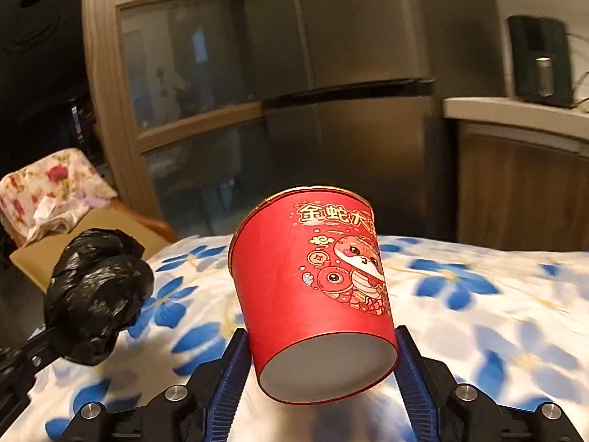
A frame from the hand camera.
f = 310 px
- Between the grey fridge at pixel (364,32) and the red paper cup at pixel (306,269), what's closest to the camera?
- The red paper cup.
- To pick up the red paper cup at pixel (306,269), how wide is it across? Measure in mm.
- About 56 millimetres.
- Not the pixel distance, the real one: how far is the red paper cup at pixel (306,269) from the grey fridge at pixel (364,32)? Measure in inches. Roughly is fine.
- About 29 inches.
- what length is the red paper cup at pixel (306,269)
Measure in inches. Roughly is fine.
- About 4 inches.
